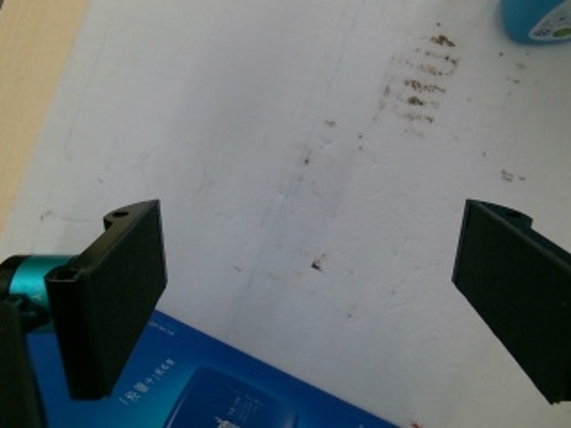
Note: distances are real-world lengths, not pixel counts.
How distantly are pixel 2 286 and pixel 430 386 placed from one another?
0.904 feet

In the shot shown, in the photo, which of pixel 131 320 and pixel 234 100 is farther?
pixel 234 100

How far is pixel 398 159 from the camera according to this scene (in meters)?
0.27

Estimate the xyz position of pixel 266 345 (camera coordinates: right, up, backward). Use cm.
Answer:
(-1.4, -9.7, -28.5)

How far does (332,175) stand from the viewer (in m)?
0.28

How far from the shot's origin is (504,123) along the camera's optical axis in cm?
26.6

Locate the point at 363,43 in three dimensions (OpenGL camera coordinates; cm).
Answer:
(5.5, 12.1, -27.6)

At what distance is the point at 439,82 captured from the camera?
0.27 meters

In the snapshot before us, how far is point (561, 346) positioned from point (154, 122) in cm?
28.4

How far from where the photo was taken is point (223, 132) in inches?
11.32

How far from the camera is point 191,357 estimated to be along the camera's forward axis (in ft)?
0.81

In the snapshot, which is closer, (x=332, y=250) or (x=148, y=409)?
(x=148, y=409)

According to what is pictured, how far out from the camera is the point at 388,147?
0.28m

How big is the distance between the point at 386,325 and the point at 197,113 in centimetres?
20.8

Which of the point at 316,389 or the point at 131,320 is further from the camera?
the point at 316,389

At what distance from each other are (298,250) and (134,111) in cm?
16.5

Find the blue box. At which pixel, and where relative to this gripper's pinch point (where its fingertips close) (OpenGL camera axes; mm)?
(211, 393), offset (-48, -93, -101)

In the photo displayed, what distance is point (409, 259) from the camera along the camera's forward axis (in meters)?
0.27
